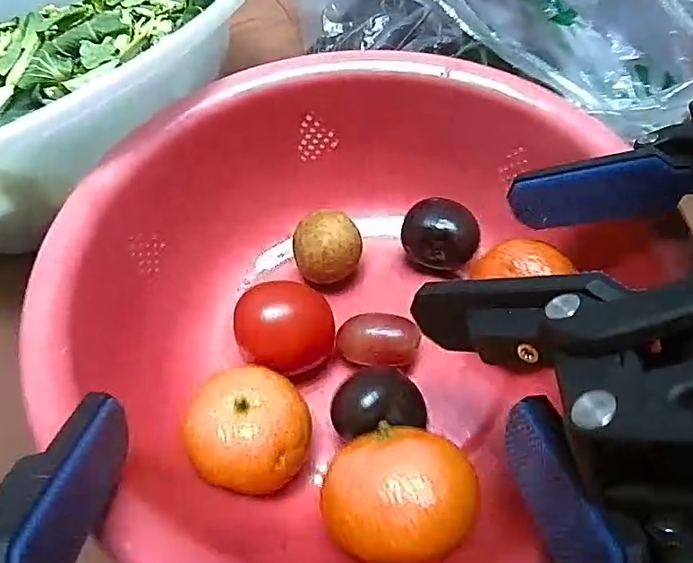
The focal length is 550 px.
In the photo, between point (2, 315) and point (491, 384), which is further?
point (2, 315)

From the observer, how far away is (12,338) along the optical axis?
0.197 metres

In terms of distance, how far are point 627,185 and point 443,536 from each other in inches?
4.00

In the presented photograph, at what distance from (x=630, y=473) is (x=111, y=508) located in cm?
10.0

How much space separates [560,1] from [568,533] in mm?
176

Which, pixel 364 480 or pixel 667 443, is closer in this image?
pixel 667 443

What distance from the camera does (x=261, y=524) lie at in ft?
0.452

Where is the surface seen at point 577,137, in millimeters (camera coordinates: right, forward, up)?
(79, 173, 48)

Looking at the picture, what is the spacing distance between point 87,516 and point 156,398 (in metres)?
0.072

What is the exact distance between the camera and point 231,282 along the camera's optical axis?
7.94 inches

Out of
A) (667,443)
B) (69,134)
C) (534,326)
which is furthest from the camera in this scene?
(69,134)

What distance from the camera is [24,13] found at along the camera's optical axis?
274mm

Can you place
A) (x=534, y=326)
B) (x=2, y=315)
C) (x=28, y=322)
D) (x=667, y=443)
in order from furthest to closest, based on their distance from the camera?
1. (x=2, y=315)
2. (x=28, y=322)
3. (x=534, y=326)
4. (x=667, y=443)

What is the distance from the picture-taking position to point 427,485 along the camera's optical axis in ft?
0.398

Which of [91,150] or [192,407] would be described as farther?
[91,150]

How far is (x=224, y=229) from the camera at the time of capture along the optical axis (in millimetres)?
203

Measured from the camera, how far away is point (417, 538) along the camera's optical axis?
0.380 ft

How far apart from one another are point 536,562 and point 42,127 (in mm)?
173

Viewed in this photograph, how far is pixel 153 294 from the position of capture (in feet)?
0.587

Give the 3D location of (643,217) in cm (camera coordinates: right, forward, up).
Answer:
(9.1, 15.1, 1.9)

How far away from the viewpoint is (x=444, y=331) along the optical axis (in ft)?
0.441

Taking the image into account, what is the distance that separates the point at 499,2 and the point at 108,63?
0.530ft

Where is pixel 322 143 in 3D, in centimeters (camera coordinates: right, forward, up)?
(-0.9, 21.1, 5.4)
